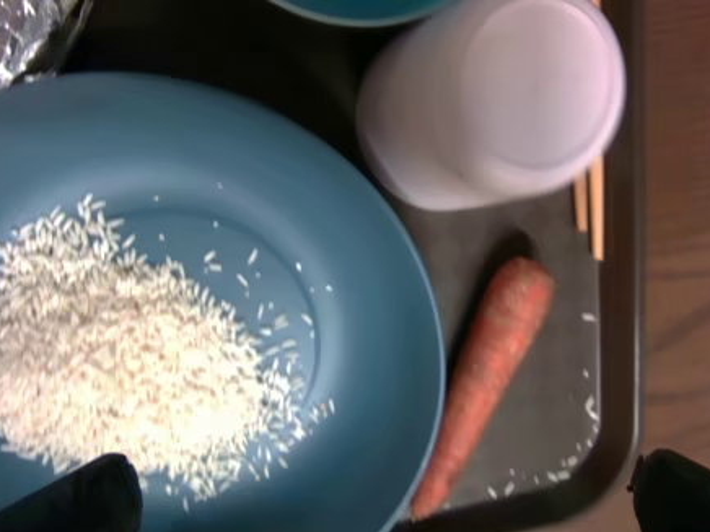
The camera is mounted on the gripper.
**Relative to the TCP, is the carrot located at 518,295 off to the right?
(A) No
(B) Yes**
B

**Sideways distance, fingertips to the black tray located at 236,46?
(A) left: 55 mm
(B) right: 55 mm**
A

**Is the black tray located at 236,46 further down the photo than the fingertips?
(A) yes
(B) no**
B

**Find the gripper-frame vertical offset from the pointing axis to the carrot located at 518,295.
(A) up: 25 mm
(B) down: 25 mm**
B

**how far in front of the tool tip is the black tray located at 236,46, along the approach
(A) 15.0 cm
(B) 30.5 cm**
A

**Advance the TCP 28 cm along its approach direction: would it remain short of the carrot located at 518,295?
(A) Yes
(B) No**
B

